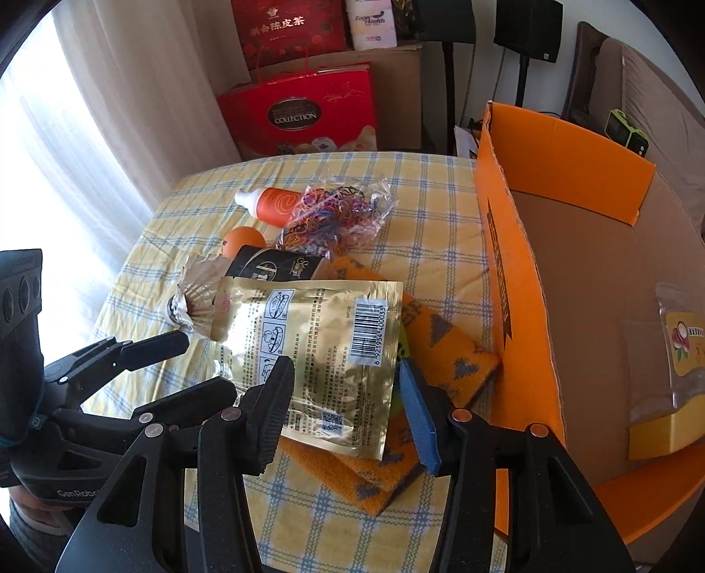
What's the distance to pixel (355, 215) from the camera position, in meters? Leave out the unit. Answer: 0.205
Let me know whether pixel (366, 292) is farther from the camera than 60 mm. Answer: yep
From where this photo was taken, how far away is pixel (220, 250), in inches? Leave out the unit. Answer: 9.9
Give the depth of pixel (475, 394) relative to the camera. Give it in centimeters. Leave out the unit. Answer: 12.3
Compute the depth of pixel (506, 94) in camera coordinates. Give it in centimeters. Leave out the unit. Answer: 58.8
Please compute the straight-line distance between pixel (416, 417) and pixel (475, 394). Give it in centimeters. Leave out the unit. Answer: 5.4
